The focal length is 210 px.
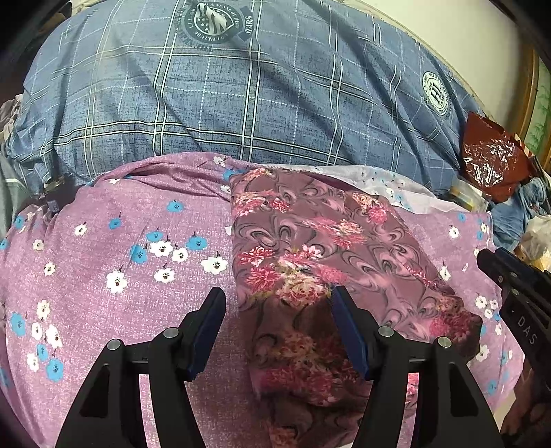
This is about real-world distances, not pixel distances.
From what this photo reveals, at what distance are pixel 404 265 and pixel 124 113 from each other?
48.6 centimetres

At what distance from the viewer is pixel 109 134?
0.266 metres

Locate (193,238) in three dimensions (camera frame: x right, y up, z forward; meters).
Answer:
(-0.100, -0.007, 0.243)

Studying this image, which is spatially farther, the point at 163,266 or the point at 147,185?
the point at 147,185

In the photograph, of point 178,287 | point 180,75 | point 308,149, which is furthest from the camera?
point 308,149

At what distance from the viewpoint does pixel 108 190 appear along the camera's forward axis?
0.266 meters

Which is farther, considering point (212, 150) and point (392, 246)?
point (212, 150)

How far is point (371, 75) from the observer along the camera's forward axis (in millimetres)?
330

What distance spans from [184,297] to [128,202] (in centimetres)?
18.7

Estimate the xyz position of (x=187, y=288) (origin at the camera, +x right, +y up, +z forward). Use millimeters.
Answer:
(-88, -54, 192)

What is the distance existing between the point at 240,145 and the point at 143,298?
28.7 cm

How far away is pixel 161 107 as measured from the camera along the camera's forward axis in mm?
279

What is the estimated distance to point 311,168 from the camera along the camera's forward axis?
1.217ft

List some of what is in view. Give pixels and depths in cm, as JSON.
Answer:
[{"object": "purple flowered sheet", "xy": [114, 241], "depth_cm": 20.5}, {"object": "blue plaid quilt", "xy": [240, 96], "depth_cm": 30.6}]

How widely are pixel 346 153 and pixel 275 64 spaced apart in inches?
8.85

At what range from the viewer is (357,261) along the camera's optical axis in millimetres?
200

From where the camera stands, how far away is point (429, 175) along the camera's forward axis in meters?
0.468

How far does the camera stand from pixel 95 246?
19.2cm
